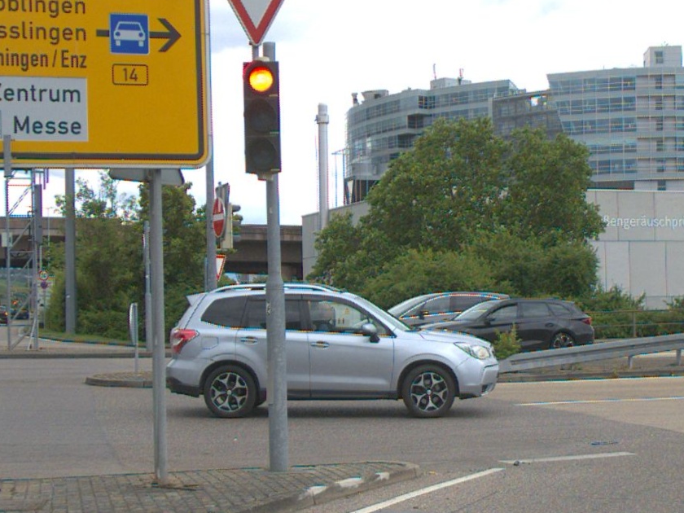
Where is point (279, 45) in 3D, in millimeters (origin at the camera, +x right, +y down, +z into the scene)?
(-505, -1646, 10882)

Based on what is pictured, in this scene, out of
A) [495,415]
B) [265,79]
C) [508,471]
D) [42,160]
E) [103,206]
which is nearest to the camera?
[42,160]

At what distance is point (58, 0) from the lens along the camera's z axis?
10.3 meters

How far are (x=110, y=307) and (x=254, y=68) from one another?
179 feet

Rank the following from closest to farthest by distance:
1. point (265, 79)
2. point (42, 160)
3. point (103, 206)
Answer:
1. point (42, 160)
2. point (265, 79)
3. point (103, 206)

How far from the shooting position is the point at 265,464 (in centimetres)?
1281

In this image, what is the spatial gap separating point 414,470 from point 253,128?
124 inches

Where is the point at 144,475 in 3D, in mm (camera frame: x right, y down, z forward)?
(-1663, 1761, 11177)

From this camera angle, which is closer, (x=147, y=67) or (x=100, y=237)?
(x=147, y=67)

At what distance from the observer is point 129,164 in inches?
405

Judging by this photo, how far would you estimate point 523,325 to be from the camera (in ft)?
103

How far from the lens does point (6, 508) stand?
902 cm

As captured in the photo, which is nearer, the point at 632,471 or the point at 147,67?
the point at 147,67

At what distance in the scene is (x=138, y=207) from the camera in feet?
214

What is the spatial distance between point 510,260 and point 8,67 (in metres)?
44.7

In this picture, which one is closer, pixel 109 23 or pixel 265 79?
pixel 109 23

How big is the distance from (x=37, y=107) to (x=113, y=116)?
57 cm

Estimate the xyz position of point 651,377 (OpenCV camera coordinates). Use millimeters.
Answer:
(5929, 2200, 24831)

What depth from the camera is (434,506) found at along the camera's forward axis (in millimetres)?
9693

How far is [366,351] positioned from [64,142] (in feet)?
25.7

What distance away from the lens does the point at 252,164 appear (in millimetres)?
10882

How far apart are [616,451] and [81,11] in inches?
267

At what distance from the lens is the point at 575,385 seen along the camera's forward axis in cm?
2329
